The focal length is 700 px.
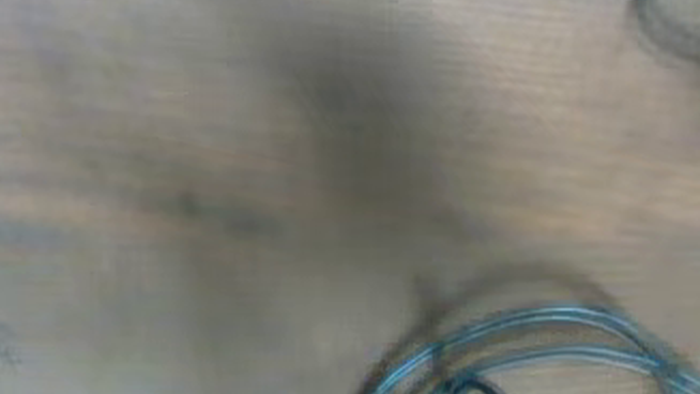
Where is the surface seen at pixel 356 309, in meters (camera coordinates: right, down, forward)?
(0.003, 0.041, 0.251)

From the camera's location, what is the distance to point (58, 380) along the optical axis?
0.234m

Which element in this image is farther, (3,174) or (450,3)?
(450,3)

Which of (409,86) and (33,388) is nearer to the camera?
(33,388)

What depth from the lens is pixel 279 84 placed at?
274mm

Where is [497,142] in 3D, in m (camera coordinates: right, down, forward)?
(0.060, -0.022, 0.277)

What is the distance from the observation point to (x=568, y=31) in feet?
0.974

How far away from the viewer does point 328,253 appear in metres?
0.256

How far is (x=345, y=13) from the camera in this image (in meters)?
0.286

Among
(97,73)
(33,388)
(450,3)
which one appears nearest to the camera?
(33,388)

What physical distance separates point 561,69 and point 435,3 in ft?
0.196

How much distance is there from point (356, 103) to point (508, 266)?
0.086 m

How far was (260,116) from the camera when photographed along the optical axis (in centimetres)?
26.9

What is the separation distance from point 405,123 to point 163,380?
12.9 cm

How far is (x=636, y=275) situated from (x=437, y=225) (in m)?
0.084

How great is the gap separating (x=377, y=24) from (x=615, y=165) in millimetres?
113

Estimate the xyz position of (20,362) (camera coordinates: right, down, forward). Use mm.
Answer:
(-105, 54, 234)

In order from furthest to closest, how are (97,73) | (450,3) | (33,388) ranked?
(450,3) > (97,73) > (33,388)

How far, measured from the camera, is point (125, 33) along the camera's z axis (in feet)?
0.895

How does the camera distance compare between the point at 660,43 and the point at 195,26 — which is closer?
the point at 195,26

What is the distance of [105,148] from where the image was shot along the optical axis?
0.259 m

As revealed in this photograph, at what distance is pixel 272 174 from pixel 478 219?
79mm

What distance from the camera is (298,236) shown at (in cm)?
25.7
